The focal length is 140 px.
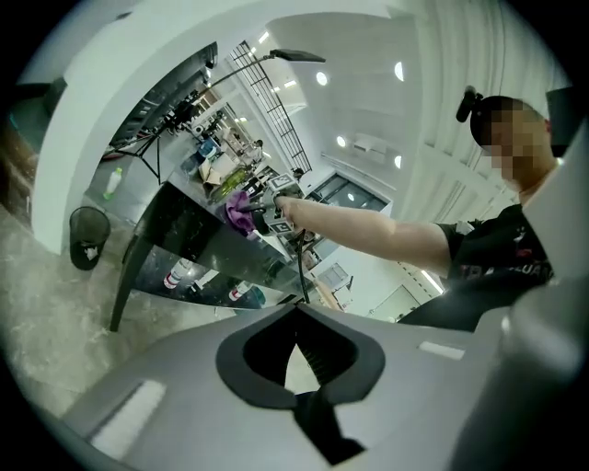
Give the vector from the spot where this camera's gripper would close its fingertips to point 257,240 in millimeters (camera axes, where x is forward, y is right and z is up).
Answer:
(321, -120, 39)

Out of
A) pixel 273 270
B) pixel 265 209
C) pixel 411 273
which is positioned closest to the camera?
pixel 265 209

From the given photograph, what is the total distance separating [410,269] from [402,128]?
429.1cm

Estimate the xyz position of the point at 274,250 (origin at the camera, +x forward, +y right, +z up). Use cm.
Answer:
(54.0, -7.1, -5.7)

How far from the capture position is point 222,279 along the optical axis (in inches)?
34.12

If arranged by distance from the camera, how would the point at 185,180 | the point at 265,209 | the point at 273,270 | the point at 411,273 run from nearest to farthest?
the point at 185,180, the point at 265,209, the point at 273,270, the point at 411,273

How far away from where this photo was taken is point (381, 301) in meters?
3.596

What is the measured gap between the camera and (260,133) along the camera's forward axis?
4860 millimetres

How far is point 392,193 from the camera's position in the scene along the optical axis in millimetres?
4646

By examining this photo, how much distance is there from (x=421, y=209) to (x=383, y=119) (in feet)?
11.746

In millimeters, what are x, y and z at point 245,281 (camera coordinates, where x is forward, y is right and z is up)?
(805, -291, -281)

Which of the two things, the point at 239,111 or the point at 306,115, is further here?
the point at 306,115

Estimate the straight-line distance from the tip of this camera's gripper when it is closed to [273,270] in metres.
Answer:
0.439

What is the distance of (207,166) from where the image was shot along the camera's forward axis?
0.362m

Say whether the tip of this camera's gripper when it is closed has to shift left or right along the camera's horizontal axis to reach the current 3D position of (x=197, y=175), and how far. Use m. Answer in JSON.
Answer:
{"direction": "left", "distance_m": 0.272}

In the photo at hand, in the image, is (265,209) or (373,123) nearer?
(265,209)

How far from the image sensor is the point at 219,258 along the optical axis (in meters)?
0.356

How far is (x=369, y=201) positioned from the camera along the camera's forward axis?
17.906 ft

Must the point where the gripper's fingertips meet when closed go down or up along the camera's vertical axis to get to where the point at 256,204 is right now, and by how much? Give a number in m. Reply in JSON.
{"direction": "up", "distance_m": 0.136}

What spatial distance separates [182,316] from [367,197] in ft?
21.922

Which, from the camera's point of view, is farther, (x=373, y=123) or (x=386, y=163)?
(x=386, y=163)

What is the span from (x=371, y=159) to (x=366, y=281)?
475.5 centimetres

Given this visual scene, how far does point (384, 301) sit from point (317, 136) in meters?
7.362

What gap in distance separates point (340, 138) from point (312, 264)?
5.508 metres

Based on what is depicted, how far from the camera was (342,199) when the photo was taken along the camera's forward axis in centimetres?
601.3

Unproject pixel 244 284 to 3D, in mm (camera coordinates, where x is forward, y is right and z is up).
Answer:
(802, -297, -299)

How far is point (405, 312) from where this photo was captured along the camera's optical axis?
10.500ft
